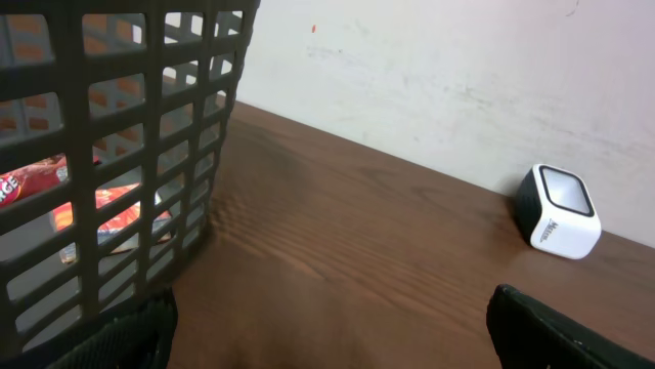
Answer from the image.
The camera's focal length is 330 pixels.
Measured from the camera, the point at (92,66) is 4.6 inches away.
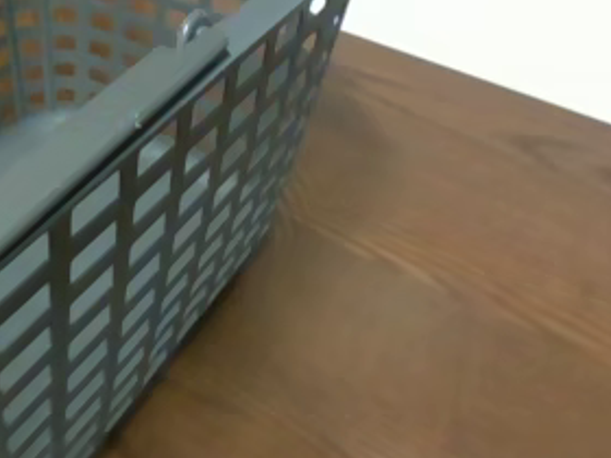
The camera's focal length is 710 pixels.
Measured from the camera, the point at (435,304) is 21.5 inches away.
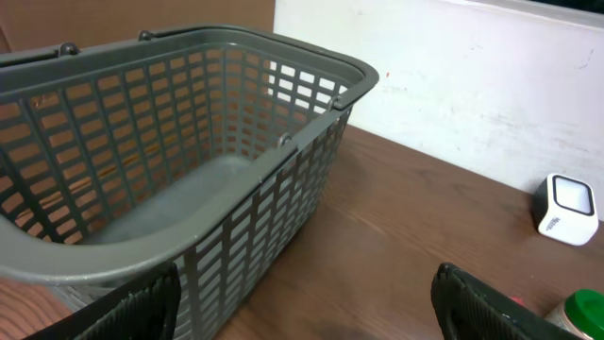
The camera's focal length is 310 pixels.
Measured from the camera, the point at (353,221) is 22.7 inches away.
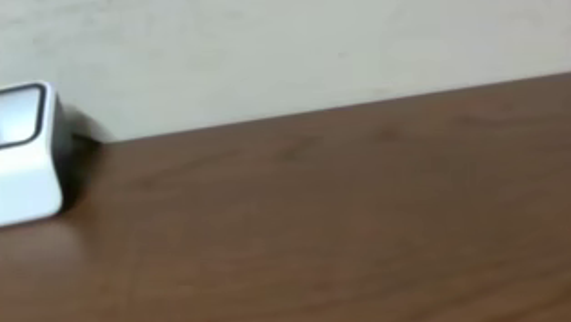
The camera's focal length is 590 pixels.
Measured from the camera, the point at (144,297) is 15.0 inches away.
